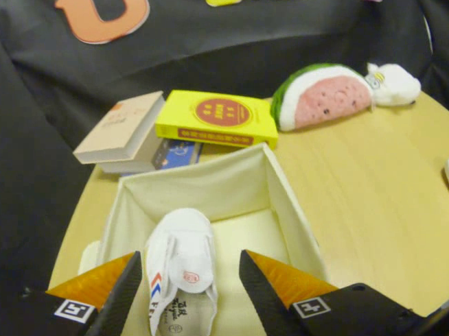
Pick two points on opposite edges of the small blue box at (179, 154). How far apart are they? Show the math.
Physical span ≈ 9.4 cm
Opposite edges: (156, 154), (200, 154)
Span in the image = 200 - 156 = 44 px
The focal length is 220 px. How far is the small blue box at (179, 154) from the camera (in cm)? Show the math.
Depth = focal length × physical span / span in the image = 220 × 9.4 / 44 = 47.0 cm
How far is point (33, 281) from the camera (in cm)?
49.2
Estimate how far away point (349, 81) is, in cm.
40.7
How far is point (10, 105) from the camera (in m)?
0.55
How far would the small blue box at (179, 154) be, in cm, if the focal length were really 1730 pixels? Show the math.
Depth = focal length × physical span / span in the image = 1730 × 9.4 / 44 = 369.6 cm
